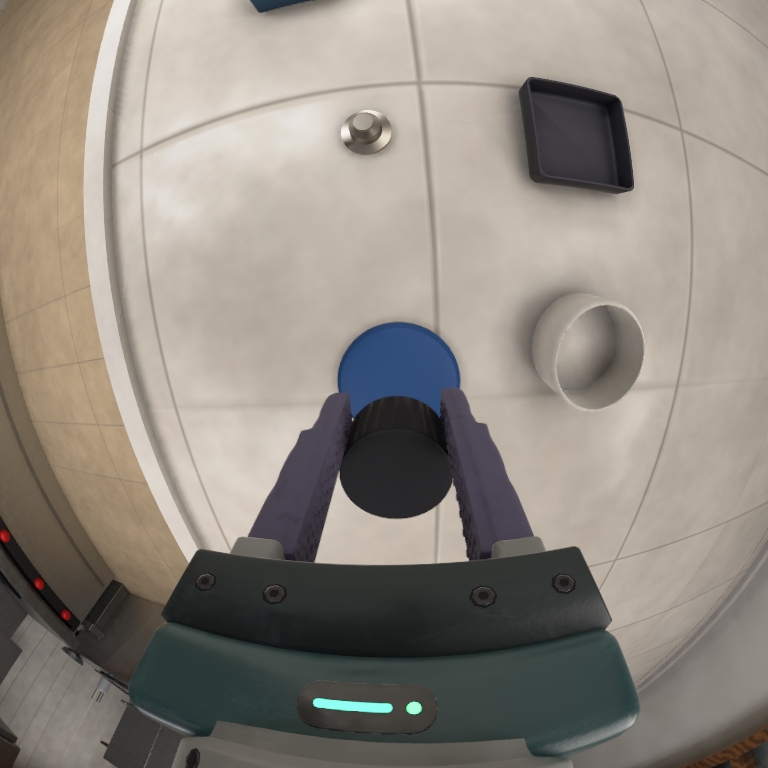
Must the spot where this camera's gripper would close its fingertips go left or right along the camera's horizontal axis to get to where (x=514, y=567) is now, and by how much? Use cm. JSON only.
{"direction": "right", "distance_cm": 1.8}

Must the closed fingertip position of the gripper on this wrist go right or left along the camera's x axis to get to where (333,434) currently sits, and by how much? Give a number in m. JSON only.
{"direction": "left", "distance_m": 0.025}

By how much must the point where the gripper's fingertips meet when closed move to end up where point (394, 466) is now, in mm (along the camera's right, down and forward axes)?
(-1, 24, -27)

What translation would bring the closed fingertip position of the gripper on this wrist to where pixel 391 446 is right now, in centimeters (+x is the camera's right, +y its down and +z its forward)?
(-0.3, 1.5, -3.0)

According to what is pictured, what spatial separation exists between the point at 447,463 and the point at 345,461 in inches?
1.71

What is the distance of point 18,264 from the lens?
1.201m

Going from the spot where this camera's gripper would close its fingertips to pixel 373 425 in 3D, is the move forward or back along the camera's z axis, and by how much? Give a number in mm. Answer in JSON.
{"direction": "back", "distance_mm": 25}

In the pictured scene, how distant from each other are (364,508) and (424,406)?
0.056 m

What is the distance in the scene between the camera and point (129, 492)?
1723mm

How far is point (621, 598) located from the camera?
0.447m

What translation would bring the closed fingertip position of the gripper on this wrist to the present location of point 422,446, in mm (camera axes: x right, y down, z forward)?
(10, 15, -31)

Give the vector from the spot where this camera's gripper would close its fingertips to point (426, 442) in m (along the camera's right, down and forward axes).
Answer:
(0.012, 0.013, -0.032)

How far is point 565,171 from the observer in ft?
0.770

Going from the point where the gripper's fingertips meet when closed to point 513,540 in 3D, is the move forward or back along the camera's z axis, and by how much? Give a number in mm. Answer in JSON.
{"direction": "back", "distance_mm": 98}

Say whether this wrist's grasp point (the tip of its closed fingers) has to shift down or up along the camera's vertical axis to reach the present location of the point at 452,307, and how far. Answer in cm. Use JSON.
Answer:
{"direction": "up", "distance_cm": 7.9}

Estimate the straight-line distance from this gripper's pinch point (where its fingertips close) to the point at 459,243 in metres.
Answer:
0.178

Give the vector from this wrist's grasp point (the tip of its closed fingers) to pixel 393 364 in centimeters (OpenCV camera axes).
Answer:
(0.3, -2.8, 13.7)

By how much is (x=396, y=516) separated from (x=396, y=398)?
56 mm

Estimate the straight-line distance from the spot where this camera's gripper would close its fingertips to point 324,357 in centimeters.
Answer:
16.4

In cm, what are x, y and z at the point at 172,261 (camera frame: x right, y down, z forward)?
(-21.9, -12.7, 28.8)
